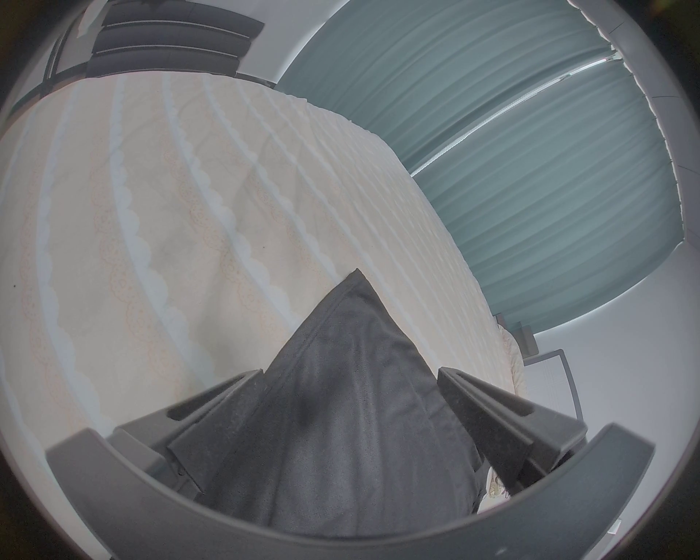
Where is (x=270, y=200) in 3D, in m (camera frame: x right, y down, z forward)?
(-0.088, -0.089, 0.194)

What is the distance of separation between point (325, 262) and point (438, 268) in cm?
42.6

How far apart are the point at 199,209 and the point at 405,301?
0.980ft

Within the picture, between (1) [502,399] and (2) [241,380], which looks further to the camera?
(2) [241,380]

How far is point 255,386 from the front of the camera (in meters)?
0.086

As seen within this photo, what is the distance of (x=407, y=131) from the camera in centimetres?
109.8

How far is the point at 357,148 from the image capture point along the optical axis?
0.511 metres

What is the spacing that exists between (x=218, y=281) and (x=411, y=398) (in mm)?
240

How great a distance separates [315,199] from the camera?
252 mm

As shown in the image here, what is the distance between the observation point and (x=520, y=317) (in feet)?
4.416

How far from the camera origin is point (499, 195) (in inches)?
40.48

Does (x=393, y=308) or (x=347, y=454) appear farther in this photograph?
(x=393, y=308)

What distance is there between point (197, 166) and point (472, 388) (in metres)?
0.273

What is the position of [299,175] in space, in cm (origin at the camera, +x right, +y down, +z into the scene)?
(-7.3, -15.1, 25.0)

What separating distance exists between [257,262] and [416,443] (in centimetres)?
26.8

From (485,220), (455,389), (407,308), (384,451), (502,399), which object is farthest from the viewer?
(485,220)

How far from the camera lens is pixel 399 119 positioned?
107.5cm

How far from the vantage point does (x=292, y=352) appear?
140mm

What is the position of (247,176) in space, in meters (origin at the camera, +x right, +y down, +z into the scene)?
(-0.116, -0.117, 0.183)

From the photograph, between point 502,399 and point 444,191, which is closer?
point 502,399

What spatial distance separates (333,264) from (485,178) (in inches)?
55.44

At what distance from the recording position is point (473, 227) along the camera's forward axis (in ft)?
3.988

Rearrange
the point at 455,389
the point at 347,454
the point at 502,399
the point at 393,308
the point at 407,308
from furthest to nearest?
1. the point at 407,308
2. the point at 393,308
3. the point at 347,454
4. the point at 455,389
5. the point at 502,399
